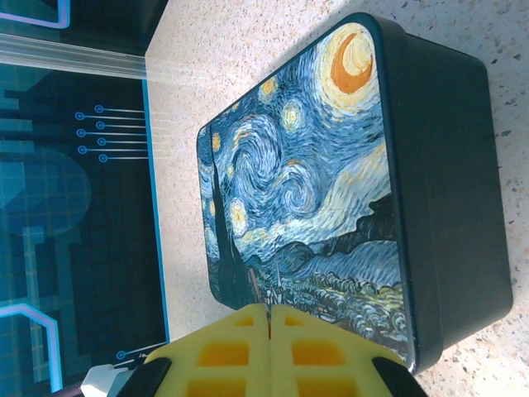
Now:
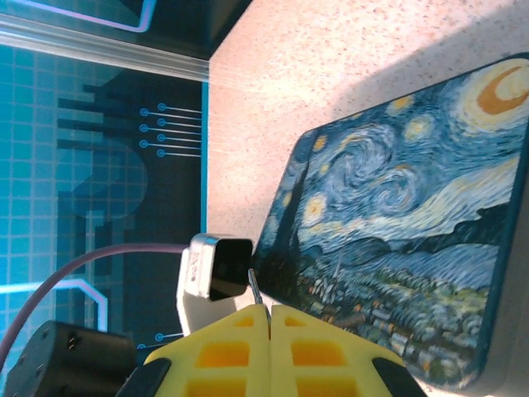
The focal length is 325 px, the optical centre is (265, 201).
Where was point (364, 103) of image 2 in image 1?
hidden
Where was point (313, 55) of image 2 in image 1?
[234, 28]
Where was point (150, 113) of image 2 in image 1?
[87, 117]
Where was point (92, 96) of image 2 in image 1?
[17, 102]
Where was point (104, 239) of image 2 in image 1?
[47, 257]
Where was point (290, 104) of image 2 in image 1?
[219, 85]
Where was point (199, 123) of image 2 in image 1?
[143, 123]
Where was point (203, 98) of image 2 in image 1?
[144, 96]
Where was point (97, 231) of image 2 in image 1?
[37, 249]
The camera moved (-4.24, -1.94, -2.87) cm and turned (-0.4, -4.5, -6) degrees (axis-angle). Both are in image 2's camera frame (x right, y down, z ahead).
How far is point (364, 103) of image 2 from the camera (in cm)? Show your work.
Same point in image 1: hidden, so can't triangulate
Depth ≈ 29.8 cm
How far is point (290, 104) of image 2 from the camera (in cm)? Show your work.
Same point in image 1: (219, 85)
Lens distortion: small
With the camera's turn undone = (219, 85) rotated by (0.4, 4.5, 6) degrees = (257, 80)
Disparity in x = 257 - 290 = -33 px
Pixels from centre = 257 - 265 = -8 px
Depth = (focal length · move right - pixels from centre · move ahead) / disparity = (325 · (-4.24) - (-8) · (-2.87)) / (-33) = (-1378 - 22.96) / (-33) = -1400.96 / (-33) = 42.5 cm
